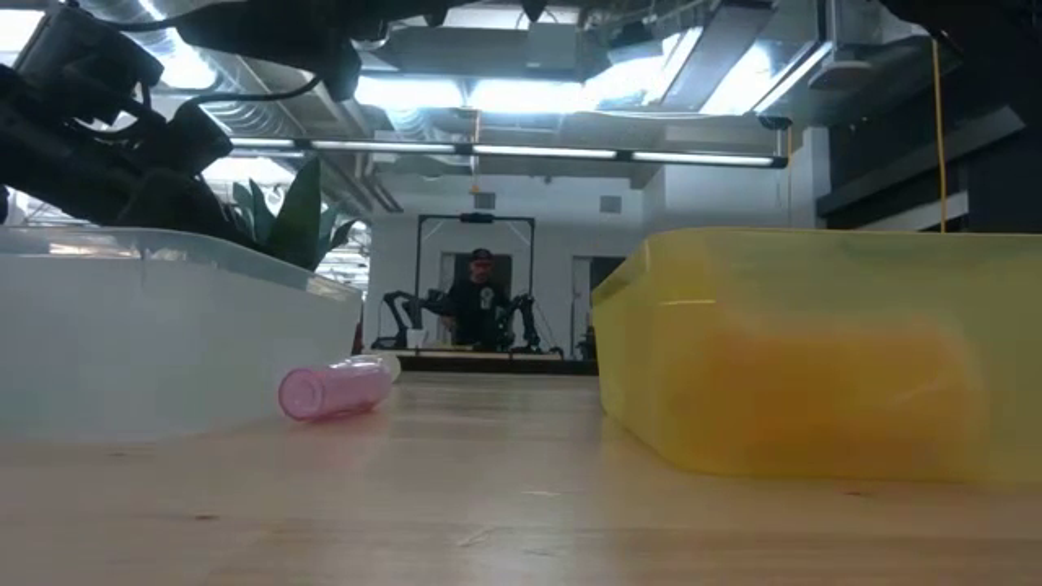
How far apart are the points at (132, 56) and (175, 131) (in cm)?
5.9
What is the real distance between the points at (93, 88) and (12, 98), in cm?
5.0
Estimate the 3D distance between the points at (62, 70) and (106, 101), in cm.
2.9
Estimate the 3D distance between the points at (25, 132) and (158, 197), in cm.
12.2
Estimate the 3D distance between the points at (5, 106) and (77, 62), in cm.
5.4
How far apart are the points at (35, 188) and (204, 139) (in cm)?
11.2
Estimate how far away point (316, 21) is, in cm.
32.2
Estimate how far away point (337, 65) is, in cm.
37.6
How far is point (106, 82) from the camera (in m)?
0.378
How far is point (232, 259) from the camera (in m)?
0.400
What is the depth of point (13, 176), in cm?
36.3
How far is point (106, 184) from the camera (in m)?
0.374
